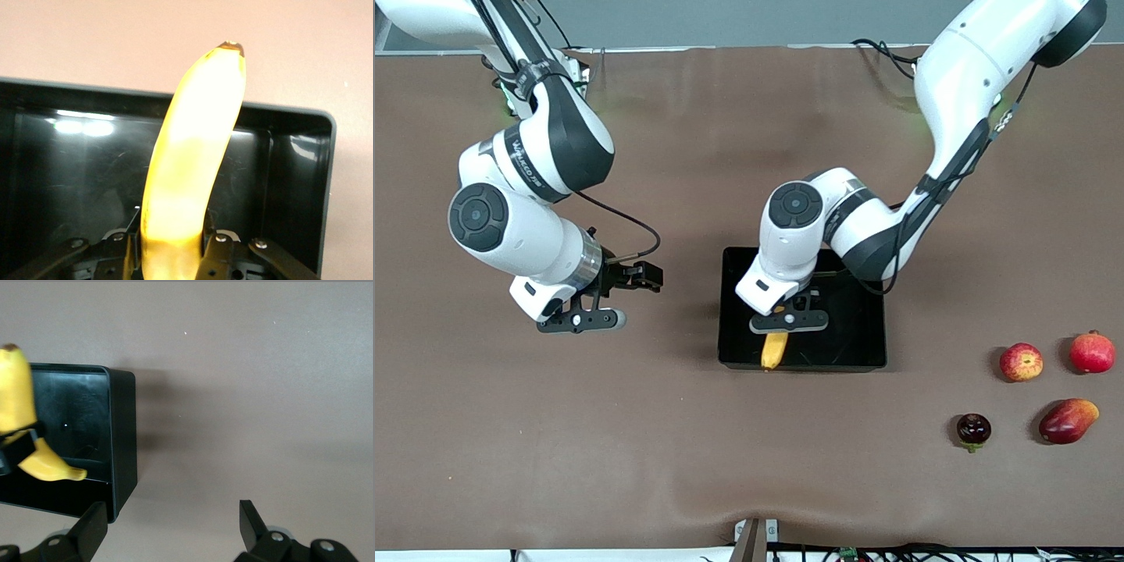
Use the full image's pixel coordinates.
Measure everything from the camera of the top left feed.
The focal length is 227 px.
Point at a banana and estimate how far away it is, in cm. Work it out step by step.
Pixel: (192, 169)
Edge pixels: (152, 152), (219, 168)
Size in pixels = √((219 − 152)² + (168 − 152)²) = 69 px
Real size ≈ 3.5 cm
Distance from the camera = focal length × real size ÷ size in pixels = 227 × 3.5 ÷ 69 = 11.5 cm
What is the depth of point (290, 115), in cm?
19.6
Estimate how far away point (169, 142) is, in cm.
10.8
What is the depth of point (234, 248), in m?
0.117
